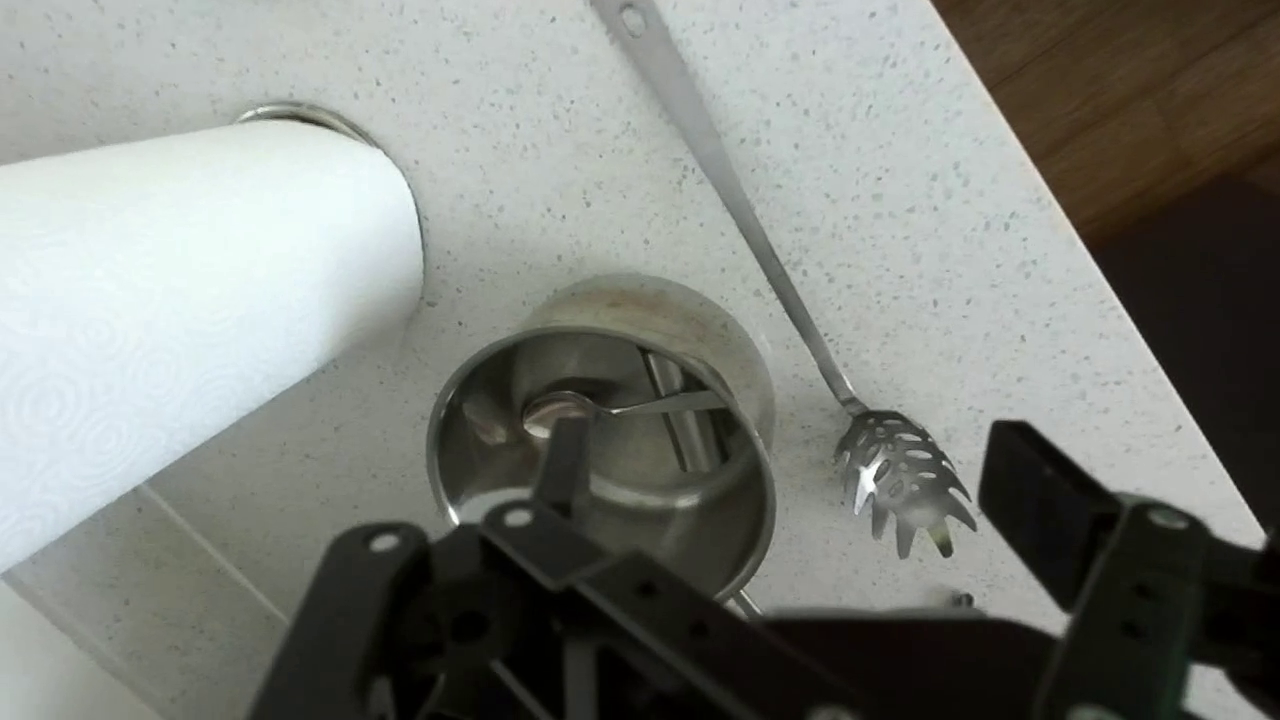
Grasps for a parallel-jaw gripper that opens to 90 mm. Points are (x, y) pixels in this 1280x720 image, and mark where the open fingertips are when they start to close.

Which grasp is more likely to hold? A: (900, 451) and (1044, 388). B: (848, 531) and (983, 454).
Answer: B

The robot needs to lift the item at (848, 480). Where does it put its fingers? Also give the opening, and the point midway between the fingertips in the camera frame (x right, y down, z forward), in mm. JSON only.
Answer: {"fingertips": [[853, 516], [967, 455]], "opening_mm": 72, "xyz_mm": [145, 69, 406]}

